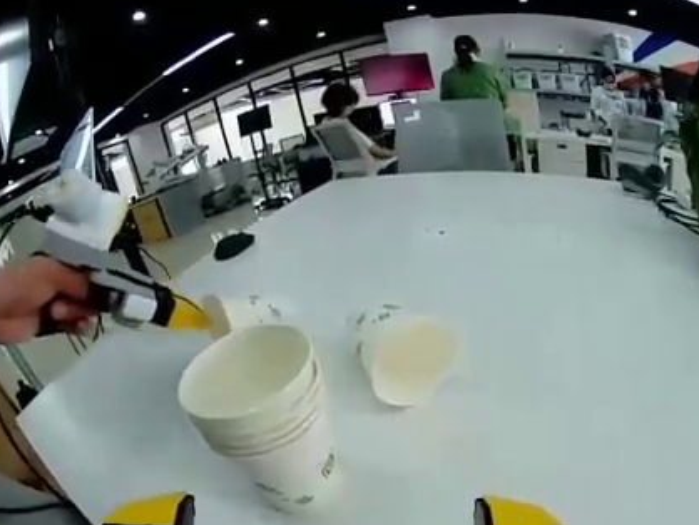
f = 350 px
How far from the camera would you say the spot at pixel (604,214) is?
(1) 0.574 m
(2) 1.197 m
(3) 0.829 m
(1) 0.574 m
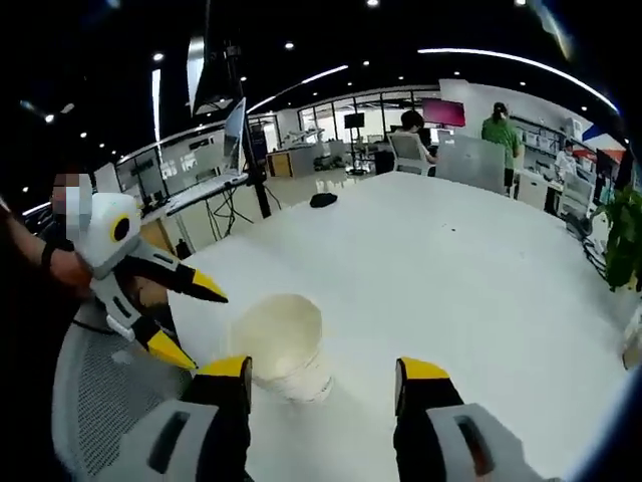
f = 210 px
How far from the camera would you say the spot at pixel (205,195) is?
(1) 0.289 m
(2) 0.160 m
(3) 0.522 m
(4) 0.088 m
(3) 0.522 m
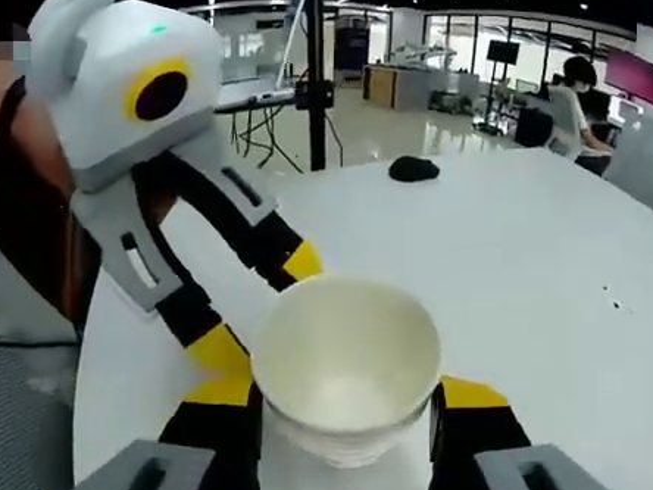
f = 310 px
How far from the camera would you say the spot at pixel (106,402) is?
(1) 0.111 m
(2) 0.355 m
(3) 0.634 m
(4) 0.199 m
(4) 0.199 m
